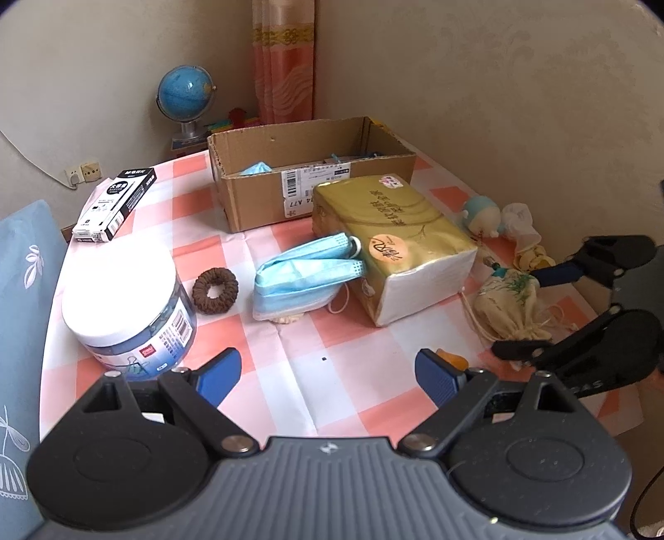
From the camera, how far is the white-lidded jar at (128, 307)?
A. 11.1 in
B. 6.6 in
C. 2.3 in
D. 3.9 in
B
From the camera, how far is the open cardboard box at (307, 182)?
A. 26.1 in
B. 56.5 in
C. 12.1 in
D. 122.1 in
C
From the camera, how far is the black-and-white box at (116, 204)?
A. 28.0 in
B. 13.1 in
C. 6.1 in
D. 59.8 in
B
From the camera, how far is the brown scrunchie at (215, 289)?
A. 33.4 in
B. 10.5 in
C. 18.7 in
B
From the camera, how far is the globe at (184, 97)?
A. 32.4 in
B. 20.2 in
A
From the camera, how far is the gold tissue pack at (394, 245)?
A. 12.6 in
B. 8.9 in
B
